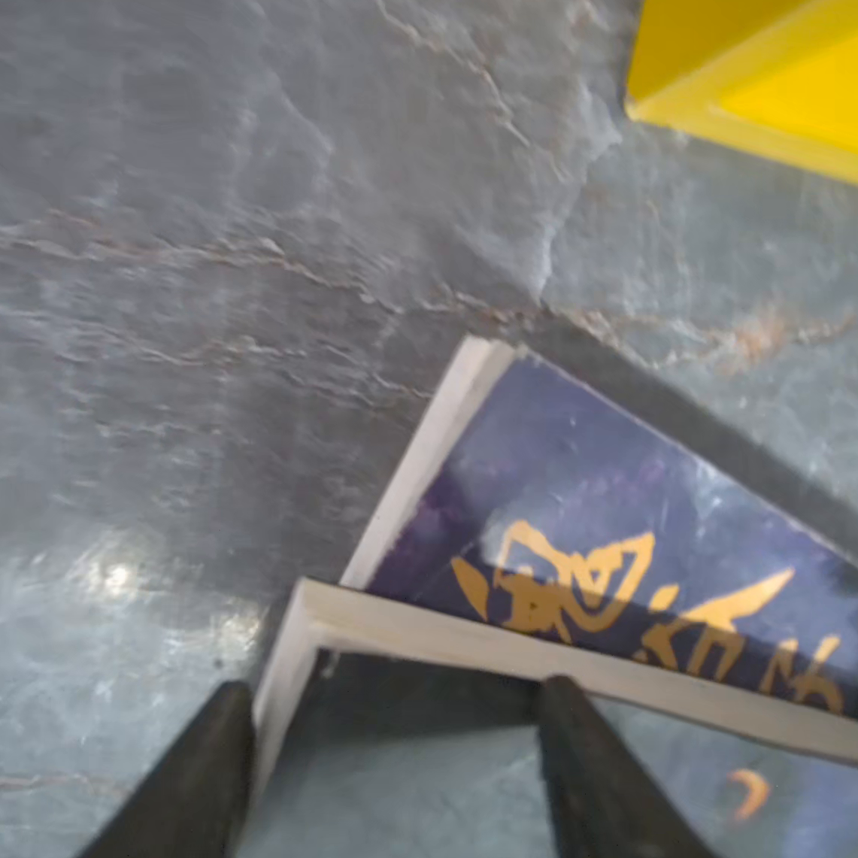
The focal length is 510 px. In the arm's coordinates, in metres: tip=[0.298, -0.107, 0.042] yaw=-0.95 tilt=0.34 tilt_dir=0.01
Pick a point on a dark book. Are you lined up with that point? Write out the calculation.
Dark book: pixel (555, 525)
Spot straight below the gripper: (382, 716)
Offset right in the image: about 0.041 m
Offset up in the image: about 0.026 m
Image right, in the arm's axes = (cos(yaw), sin(yaw)) = (cos(-0.95), sin(-0.95)) = (0.582, -0.813)
Image up, in the arm's axes = (-sin(yaw), cos(yaw)) = (0.813, 0.582)
Move = offset right * image right + offset up * image up = 0.041 * (0.582, -0.813) + 0.026 * (0.813, 0.582) = (0.045, -0.018) m
New position = tip + move = (0.298, -0.107) + (0.045, -0.018) = (0.343, -0.125) m
Distance to move = sqrt(0.045^2 + (-0.018)^2) = 0.048 m
Lined up (within 0.02 m)? 0.048 >= 0.02, so no
